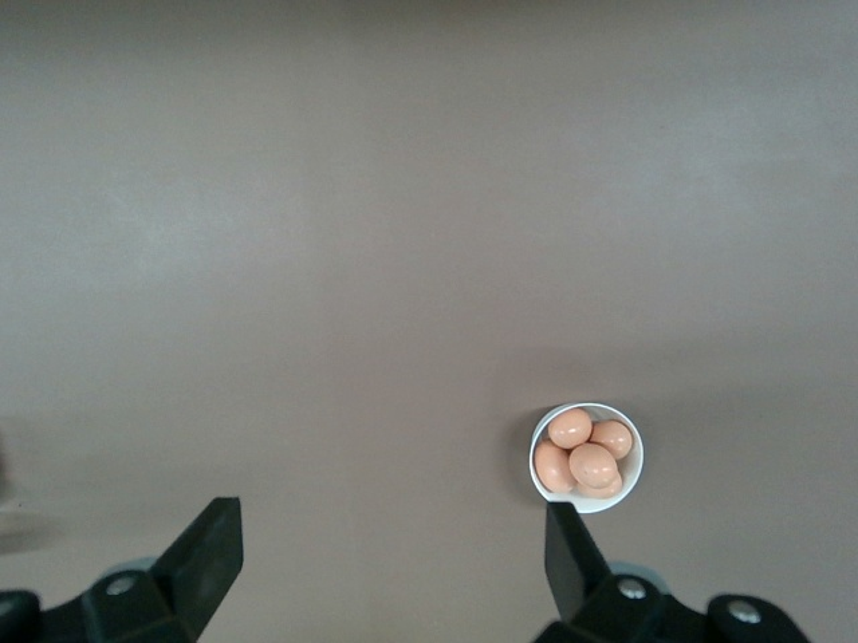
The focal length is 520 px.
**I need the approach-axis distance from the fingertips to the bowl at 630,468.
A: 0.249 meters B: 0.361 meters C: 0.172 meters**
B

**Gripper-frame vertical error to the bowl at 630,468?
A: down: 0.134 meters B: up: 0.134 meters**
A

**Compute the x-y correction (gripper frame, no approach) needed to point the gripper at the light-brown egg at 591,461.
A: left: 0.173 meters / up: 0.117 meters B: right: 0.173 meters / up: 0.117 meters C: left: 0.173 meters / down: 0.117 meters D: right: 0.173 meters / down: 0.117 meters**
D

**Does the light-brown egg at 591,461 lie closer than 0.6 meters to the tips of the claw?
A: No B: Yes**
B

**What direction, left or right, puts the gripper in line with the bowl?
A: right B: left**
A

